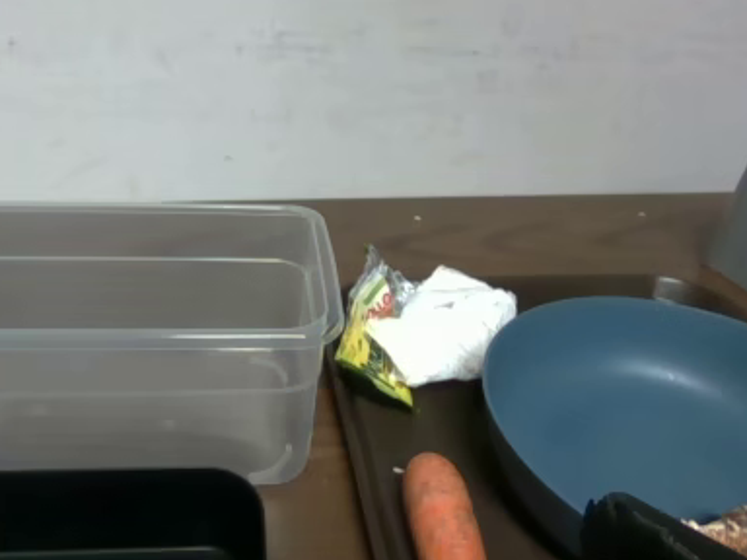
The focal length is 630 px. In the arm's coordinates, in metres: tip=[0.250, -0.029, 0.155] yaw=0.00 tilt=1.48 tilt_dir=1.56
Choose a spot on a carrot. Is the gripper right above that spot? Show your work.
Carrot: at (448, 545)
Going straight down, the gripper lands: below the picture
Error right in the picture ≈ 0.070 m
Error up in the picture ≈ 0.104 m
Picture right, in the arm's axes = (cos(yaw), sin(yaw)) = (cos(0.00), sin(0.00)) = (1.000, 0.000)
Picture up, in the arm's axes = (-sin(yaw), cos(yaw)) = (0.000, 1.000)
Move = error right × picture right + error up × picture up = 0.070 × (1.000, 0.000) + 0.104 × (0.000, 1.000) = (0.070, 0.104) m
Target = tip + move = (0.250, -0.029) + (0.070, 0.104) = (0.320, 0.075) m
Length of the move = √(0.070² + 0.104²) = 0.125 m
Lined up (within 0.02 m)? 0.125 ≥ 0.02, so no
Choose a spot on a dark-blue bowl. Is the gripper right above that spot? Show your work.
Dark-blue bowl: at (660, 403)
Going straight down, the gripper lands: below the picture
Error right in the picture ≈ 0.223 m
Error up in the picture ≈ 0.219 m
Picture right, in the arm's axes = (cos(yaw), sin(yaw)) = (cos(0.00), sin(0.00)) = (1.000, 0.000)
Picture up, in the arm's axes = (-sin(yaw), cos(yaw)) = (0.000, 1.000)
Move = error right × picture right + error up × picture up = 0.223 × (1.000, 0.000) + 0.219 × (0.000, 1.000) = (0.223, 0.219) m
Target = tip + move = (0.250, -0.029) + (0.223, 0.219) = (0.473, 0.190) m
Length of the move = √(0.223² + 0.219²) = 0.313 m
Lined up (within 0.02 m)? 0.313 ≥ 0.02, so no
